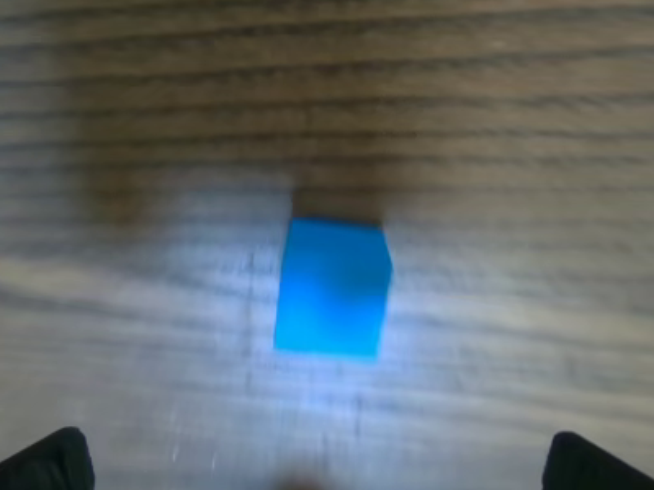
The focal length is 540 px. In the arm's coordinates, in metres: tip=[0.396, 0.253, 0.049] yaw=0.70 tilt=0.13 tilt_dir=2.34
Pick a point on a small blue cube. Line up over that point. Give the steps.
Small blue cube: at (335, 283)
Going straight down, the gripper lands at: (320, 354)
Error right in the picture ≈ 0.004 m
Error up in the picture ≈ 0.019 m
Picture right, in the arm's axes = (cos(yaw), sin(yaw)) = (cos(0.70), sin(0.70)) = (0.765, 0.644)
Picture up, in the arm's axes = (-sin(yaw), cos(yaw)) = (-0.644, 0.765)
Move = error right × picture right + error up × picture up = 0.004 × (0.765, 0.644) + 0.019 × (-0.644, 0.765) = (-0.009, 0.017) m
Goal = tip + move = (0.396, 0.253) + (-0.009, 0.017) = (0.387, 0.270) m
Distance to move = √((-0.009)² + 0.017²) = 0.019 m
Lined up to begin with (within 0.02 m)? 0.019 < 0.02, so yes
